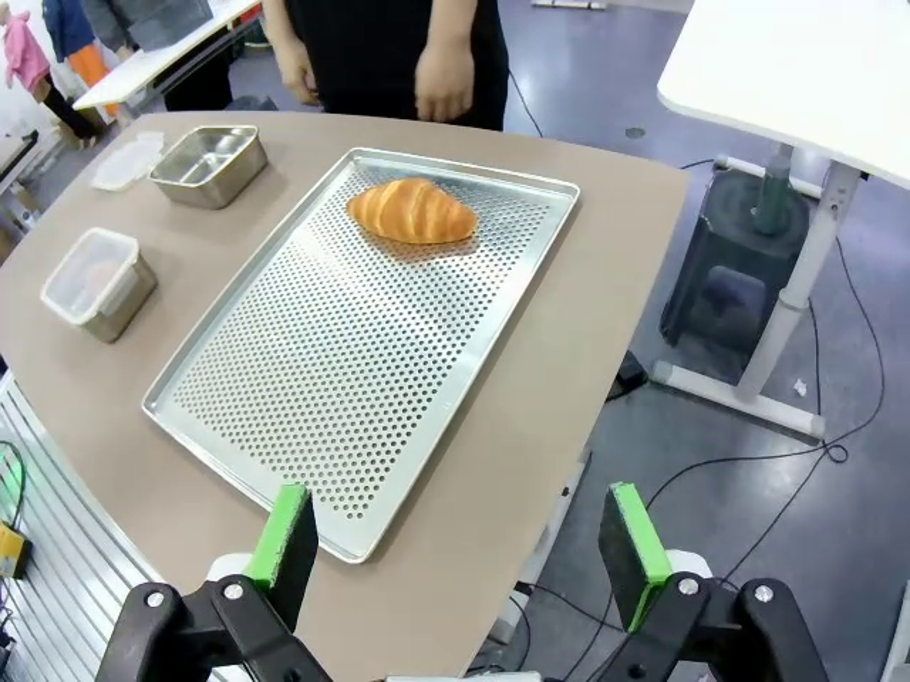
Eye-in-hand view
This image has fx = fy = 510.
- estimated width of the bread at (413,210): 6.7 centimeters.
- 3D distance between the bread at (413,210) and the tray at (343,382): 17.6 centimeters.
- range to the bread at (413,210): 47.7 centimeters.
